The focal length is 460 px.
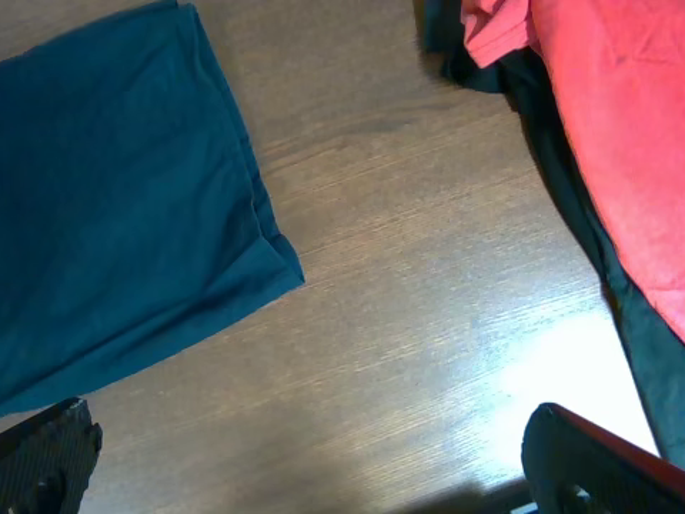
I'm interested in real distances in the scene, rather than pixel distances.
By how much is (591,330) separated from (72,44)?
509 mm

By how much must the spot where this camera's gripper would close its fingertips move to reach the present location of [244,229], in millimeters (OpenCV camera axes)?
(-75, -58, 290)

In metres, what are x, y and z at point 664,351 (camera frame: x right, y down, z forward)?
(0.260, 0.077, 0.394)

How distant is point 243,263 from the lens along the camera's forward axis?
38.1cm

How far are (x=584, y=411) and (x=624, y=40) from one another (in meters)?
0.30

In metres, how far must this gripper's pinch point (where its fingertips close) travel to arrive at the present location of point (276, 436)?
0.32

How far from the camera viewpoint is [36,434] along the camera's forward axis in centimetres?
7.2

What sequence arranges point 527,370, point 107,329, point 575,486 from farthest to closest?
1. point 527,370
2. point 107,329
3. point 575,486

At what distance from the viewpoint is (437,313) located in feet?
1.30

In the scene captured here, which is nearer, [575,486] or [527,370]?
[575,486]

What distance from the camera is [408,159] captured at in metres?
0.40

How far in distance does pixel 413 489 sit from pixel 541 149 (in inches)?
11.94

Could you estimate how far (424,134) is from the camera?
1.323 ft

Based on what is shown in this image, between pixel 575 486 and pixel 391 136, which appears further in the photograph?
pixel 391 136

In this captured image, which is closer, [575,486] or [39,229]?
[575,486]

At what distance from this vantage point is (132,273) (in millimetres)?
375

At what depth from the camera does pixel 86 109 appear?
38.3 cm

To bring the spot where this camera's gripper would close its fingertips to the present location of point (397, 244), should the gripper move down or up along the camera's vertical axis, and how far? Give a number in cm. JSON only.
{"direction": "up", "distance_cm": 4.5}

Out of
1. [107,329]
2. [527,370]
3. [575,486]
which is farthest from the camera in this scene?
[527,370]

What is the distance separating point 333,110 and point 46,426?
1.191 ft

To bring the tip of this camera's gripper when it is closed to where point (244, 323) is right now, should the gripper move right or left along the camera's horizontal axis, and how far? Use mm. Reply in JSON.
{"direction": "left", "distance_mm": 76}

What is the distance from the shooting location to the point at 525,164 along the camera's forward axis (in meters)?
0.41

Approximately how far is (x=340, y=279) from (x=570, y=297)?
19.4 cm

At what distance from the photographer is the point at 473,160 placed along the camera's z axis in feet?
1.33

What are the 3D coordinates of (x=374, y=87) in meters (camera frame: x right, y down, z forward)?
(0.027, -0.147, 0.404)

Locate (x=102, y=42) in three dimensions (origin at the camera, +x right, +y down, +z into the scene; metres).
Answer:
(-0.210, -0.188, 0.387)

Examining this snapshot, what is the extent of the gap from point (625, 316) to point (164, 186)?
1.305ft
